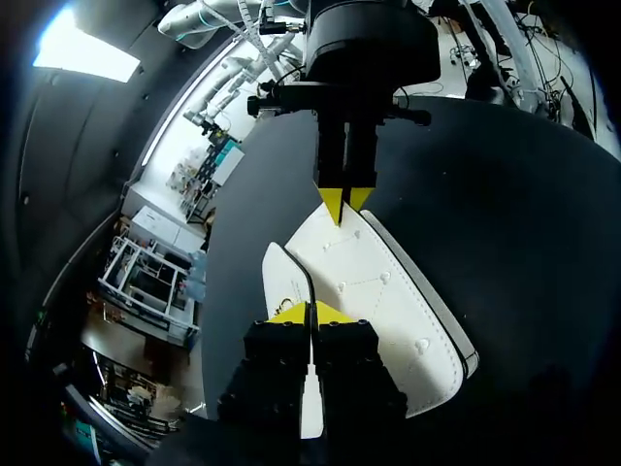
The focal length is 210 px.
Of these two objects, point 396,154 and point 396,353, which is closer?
point 396,353

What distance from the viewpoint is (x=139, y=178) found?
409.5cm

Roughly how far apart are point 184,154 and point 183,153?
0.040 metres

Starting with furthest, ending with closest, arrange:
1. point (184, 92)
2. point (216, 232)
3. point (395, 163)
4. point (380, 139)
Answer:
point (184, 92) > point (216, 232) > point (380, 139) > point (395, 163)

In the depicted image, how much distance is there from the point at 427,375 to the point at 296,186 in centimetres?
38.9

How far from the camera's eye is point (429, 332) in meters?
0.078

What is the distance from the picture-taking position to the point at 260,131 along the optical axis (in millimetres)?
1524

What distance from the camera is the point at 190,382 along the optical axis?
2.225m

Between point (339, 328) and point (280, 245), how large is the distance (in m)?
0.269

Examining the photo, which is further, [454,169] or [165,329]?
[165,329]

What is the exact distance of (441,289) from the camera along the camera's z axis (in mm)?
131

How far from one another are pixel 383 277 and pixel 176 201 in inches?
236.60

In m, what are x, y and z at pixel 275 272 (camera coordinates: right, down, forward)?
(-0.036, 0.042, 0.205)

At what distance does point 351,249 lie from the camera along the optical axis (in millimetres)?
153

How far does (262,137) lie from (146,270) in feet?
11.809

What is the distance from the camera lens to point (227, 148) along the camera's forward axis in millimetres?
2072

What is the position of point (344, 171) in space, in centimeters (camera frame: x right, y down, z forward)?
(2.9, -5.0, 16.3)

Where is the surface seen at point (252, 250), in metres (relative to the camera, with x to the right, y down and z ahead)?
(-0.122, 0.041, 0.425)

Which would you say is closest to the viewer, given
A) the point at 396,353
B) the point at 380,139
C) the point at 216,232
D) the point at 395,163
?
the point at 396,353

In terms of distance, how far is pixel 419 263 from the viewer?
156 mm

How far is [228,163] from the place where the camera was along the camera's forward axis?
1.473m

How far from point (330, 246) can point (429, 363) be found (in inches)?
4.91

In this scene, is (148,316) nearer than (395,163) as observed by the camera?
No
